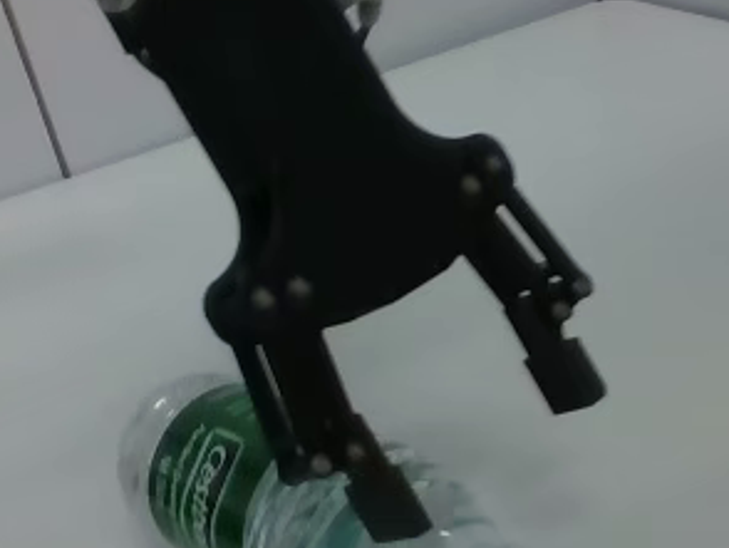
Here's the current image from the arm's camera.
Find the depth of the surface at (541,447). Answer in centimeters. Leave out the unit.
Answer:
53
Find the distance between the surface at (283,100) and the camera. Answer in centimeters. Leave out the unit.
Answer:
36
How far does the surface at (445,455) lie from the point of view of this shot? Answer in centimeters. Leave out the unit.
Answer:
54
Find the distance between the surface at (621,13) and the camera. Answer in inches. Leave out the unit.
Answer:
41
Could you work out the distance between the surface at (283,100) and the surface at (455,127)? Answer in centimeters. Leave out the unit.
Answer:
53
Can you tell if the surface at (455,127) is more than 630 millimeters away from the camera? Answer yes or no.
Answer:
yes
